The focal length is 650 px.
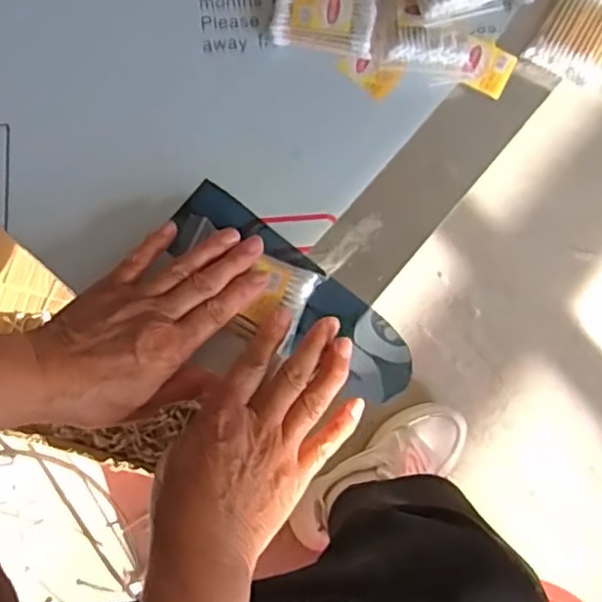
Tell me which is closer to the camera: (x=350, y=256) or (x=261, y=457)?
(x=261, y=457)

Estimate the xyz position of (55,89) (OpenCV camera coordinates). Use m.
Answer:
(-0.201, -0.173, 0.507)

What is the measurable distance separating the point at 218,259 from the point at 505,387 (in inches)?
24.71

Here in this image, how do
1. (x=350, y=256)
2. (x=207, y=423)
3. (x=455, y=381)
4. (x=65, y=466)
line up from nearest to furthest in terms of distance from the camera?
(x=207, y=423)
(x=350, y=256)
(x=65, y=466)
(x=455, y=381)

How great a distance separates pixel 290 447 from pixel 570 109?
2.741 ft

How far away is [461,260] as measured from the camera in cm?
96.1

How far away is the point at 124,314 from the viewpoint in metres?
0.391

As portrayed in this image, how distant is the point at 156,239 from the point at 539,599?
1.030 ft

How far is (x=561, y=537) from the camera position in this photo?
2.891 feet

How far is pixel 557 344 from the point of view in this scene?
94.7 centimetres

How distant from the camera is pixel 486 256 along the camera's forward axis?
0.968 meters

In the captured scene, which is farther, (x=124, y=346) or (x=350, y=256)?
(x=350, y=256)

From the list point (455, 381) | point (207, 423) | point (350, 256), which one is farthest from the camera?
point (455, 381)

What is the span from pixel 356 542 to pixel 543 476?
0.538m

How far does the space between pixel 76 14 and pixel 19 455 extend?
0.576m

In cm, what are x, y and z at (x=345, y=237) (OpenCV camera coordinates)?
(3.0, -4.5, 46.3)

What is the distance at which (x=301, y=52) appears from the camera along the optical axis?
486mm

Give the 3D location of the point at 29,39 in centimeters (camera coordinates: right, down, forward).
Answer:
(-22.1, -21.3, 50.0)

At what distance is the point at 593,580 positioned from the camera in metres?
0.870

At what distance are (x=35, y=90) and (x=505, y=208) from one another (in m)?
0.699

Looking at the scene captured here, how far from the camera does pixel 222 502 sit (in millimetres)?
355

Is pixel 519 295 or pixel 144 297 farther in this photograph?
pixel 519 295

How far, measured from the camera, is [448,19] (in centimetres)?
47.6
